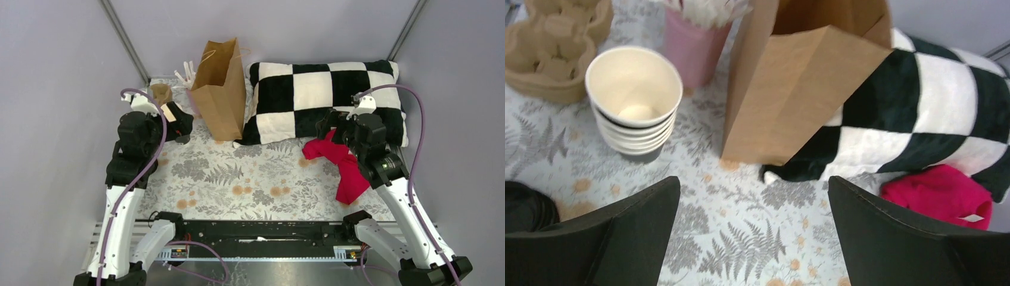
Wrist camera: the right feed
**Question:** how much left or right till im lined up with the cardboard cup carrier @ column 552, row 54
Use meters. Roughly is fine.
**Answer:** That's 0.31 m left.

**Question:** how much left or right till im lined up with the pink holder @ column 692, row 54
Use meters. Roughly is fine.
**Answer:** That's 0.10 m left.

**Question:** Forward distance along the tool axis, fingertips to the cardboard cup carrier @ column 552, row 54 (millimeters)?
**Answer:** About 270 mm, forward only.

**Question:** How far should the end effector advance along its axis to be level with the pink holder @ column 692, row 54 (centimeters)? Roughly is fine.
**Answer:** 30 cm more.

